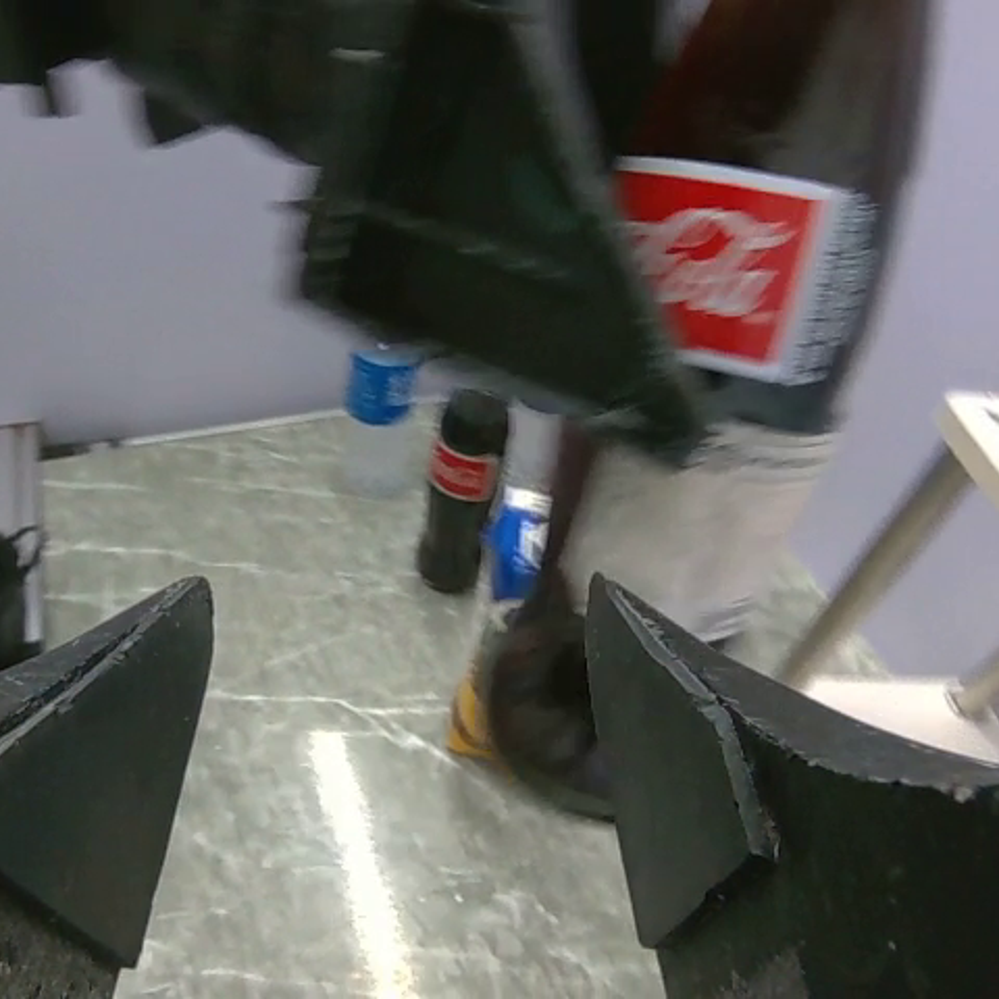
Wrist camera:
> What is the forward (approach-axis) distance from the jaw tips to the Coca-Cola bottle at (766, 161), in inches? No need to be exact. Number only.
2
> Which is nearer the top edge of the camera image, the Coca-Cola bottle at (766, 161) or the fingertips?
the Coca-Cola bottle at (766, 161)
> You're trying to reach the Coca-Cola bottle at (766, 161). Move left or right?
right
